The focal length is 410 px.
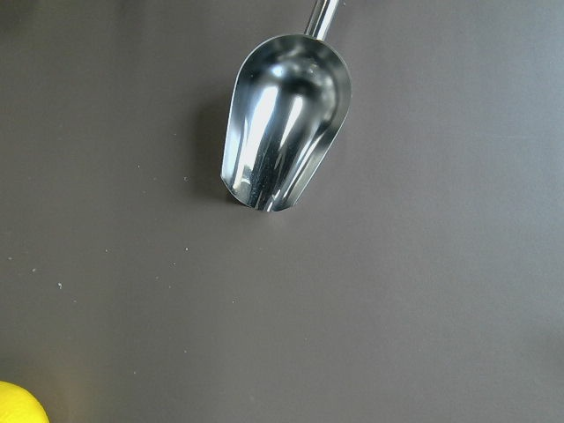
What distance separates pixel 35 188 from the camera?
1.206 feet

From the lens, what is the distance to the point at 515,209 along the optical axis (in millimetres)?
367

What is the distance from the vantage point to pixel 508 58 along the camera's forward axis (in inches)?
15.23

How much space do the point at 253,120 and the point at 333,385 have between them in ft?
0.775

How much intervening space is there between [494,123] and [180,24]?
31.1 centimetres

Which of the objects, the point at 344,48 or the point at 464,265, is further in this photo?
the point at 344,48

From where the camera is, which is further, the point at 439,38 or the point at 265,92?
the point at 439,38

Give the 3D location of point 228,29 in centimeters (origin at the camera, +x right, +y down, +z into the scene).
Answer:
(-5.2, -17.3, 39.0)

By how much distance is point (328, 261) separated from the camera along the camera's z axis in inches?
14.18

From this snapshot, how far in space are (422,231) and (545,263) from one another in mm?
112

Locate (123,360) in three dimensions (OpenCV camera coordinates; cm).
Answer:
(-13.6, 12.9, 34.8)

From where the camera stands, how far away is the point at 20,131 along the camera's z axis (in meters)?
0.374

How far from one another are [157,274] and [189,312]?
0.044 metres

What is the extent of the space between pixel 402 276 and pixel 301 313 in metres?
0.094

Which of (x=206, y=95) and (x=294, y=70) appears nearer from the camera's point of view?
(x=294, y=70)

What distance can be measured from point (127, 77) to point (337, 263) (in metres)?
0.260

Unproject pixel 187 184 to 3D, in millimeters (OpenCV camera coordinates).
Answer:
(-87, -23, 369)

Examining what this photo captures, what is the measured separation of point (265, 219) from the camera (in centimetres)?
36.5

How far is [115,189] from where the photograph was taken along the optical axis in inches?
14.49

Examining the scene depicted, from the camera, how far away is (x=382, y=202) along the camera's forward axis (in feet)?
1.206

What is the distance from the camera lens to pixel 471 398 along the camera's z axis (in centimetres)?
34.5
